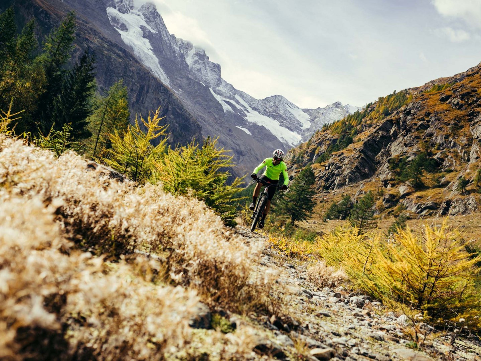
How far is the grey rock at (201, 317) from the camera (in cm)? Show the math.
Opposite edges: (199, 301), (199, 328)
Real span: about 27.6 cm
Apparent span = 328 - 301 = 27 px
Focal length: about 270 px
Distance from the camera = focal length * real span / apparent span = 270 * 27.6 / 27 = 276.0 cm
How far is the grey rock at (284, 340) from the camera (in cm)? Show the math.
Opposite edges: (276, 336), (294, 345)
Real span: about 22.2 cm
Apparent span = sqrt((294 - 276)^2 + (345 - 336)^2) = 20 px
Distance from the camera = focal length * real span / apparent span = 270 * 22.2 / 20 = 299.7 cm
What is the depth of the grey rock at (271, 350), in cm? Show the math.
Opposite edges: (254, 346), (286, 355)
Real span: about 33.1 cm
Apparent span = sqrt((286 - 254)^2 + (355 - 346)^2) = 33 px
Distance from the camera = focal length * real span / apparent span = 270 * 33.1 / 33 = 270.8 cm
